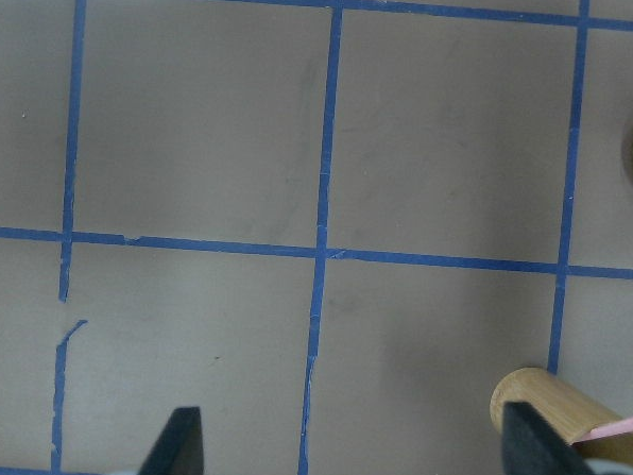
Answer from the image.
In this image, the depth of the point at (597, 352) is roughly 19.2 inches.
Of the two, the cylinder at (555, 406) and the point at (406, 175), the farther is the point at (406, 175).
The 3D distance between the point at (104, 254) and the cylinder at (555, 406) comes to 16.7 inches.
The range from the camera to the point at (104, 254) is 18.6 inches.
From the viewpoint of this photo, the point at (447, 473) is 19.4 inches away.
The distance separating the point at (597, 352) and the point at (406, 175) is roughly 10.2 inches.
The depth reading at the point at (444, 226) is 18.8 inches.
